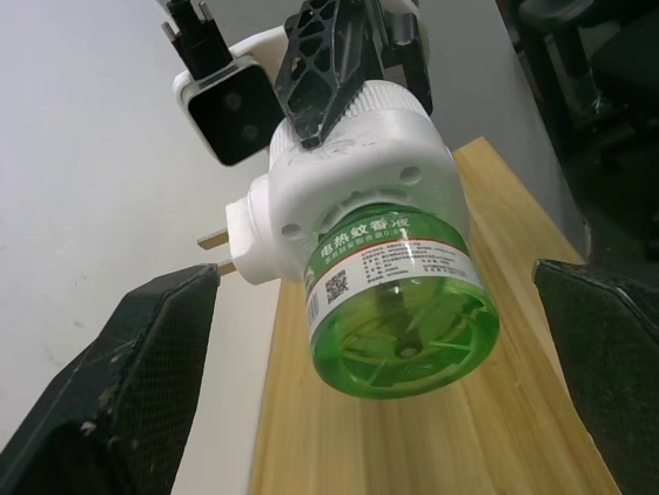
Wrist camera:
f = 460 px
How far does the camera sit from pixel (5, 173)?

around 30.3 centimeters

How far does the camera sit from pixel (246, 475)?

around 35.7 centimeters

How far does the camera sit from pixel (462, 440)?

around 28.6 centimeters

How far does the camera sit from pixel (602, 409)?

around 7.9 centimeters

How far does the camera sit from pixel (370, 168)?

around 10.6 centimeters

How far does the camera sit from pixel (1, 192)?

around 29.4 centimeters

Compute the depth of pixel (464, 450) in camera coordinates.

around 27.9 centimeters

